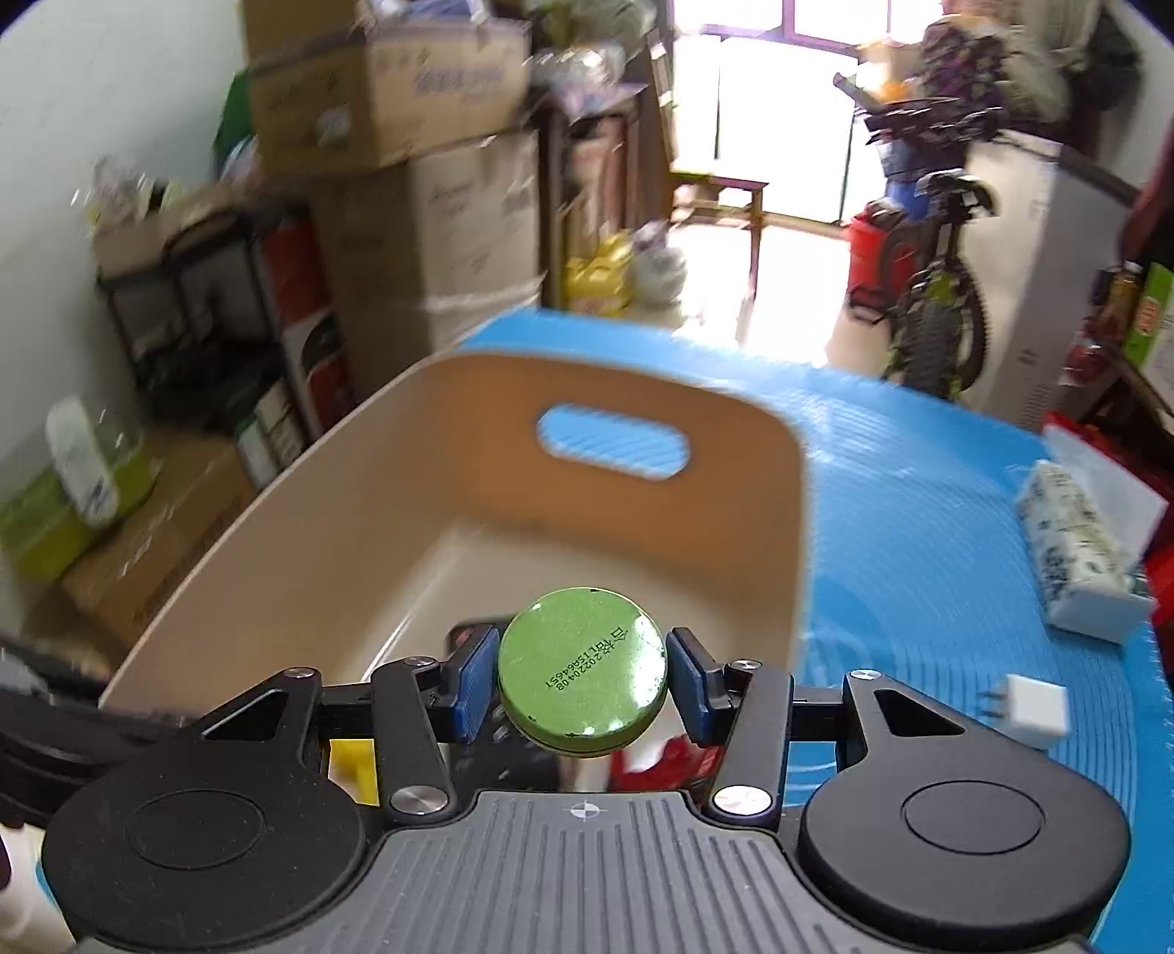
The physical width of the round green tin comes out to four centimetres.
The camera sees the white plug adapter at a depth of twenty-two centimetres.
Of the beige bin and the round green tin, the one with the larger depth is the beige bin.
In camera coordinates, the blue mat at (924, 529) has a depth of thirty-five centimetres.
